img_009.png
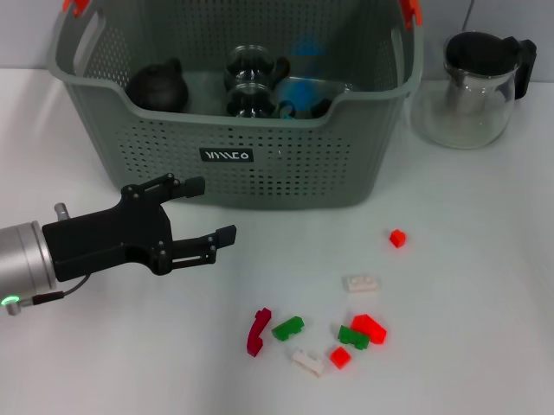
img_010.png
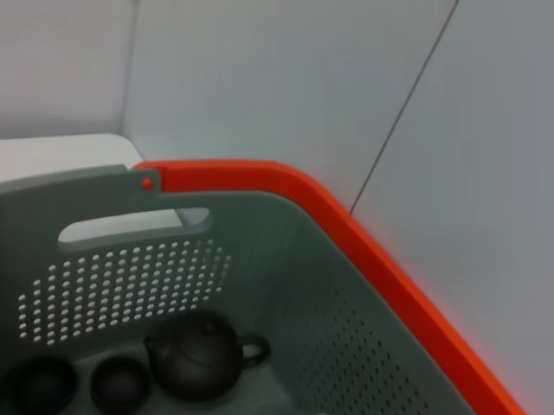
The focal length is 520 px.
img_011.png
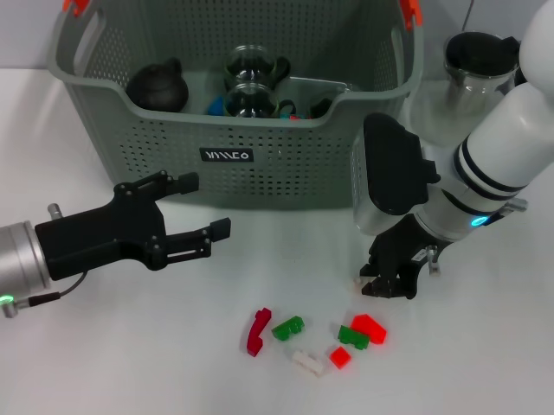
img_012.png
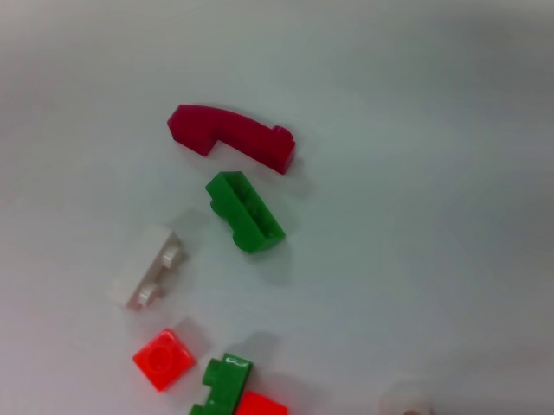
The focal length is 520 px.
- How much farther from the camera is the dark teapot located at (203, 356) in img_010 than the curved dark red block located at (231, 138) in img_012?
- 0.216m
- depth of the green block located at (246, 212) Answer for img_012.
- 0.192m
